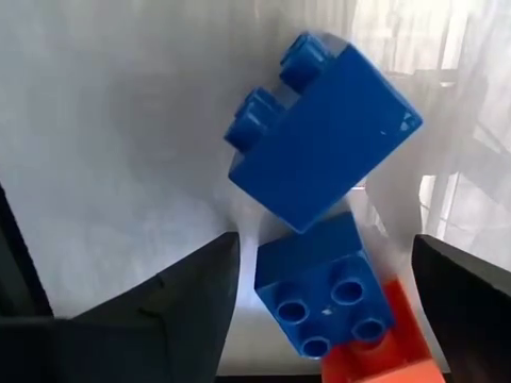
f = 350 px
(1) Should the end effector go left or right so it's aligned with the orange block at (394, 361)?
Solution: right
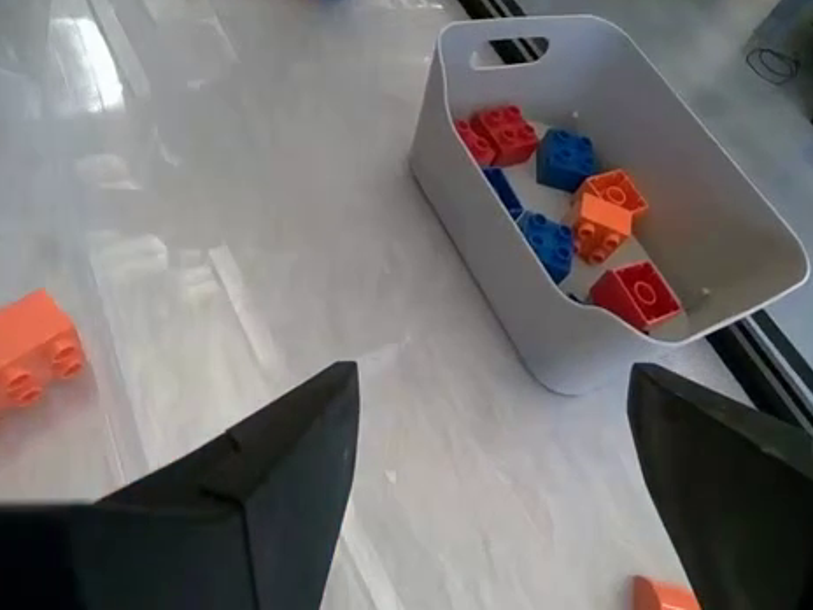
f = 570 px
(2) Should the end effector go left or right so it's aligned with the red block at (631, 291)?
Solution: right
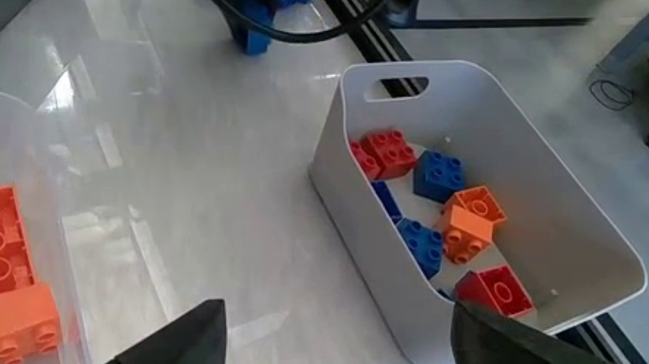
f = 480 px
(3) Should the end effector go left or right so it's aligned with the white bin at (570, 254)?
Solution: right
